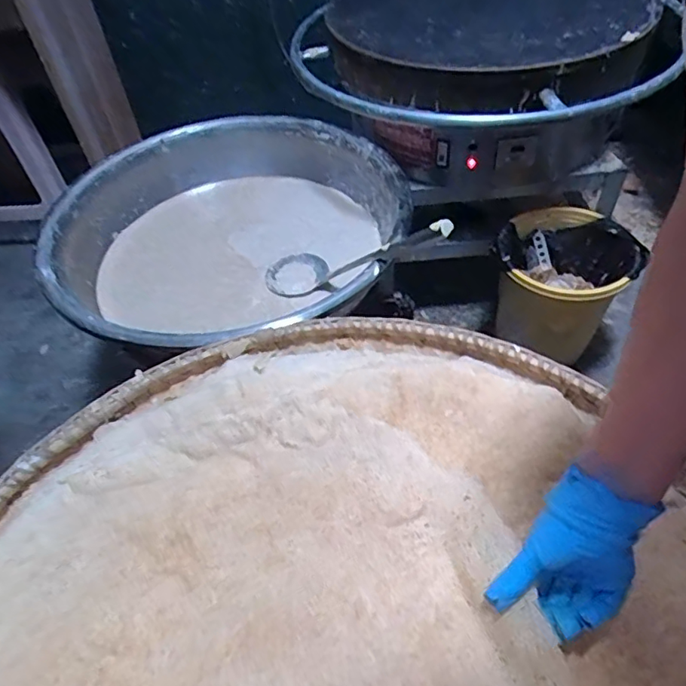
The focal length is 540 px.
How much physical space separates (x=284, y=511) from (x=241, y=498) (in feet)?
0.16

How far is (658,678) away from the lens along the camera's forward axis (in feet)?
1.40

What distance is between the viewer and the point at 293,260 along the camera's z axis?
981mm

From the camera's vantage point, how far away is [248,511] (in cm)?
54.8

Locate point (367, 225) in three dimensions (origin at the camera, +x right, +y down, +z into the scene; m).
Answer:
(0.046, -0.220, 1.007)

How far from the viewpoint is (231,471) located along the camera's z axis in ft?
1.89

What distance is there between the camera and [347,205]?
1064mm

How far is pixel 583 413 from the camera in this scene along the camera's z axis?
0.59 meters

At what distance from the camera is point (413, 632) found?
466 mm

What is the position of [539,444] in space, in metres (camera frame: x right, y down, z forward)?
(0.208, 0.107, 0.568)

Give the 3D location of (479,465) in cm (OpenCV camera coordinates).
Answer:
(14.3, 12.9, 56.3)

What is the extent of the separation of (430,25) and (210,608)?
3.025ft

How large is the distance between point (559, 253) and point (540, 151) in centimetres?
25.5

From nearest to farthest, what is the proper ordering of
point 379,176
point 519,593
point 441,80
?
1. point 519,593
2. point 441,80
3. point 379,176

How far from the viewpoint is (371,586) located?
49.5 centimetres

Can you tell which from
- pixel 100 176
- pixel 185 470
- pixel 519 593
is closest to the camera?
pixel 519 593

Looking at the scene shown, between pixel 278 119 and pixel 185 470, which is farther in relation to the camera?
pixel 278 119

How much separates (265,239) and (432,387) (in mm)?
551

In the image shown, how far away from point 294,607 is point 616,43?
88.2 cm

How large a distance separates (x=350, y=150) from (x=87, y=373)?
2.471ft

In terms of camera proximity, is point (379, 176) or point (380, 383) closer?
point (380, 383)

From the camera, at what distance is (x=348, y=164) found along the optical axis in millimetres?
1034
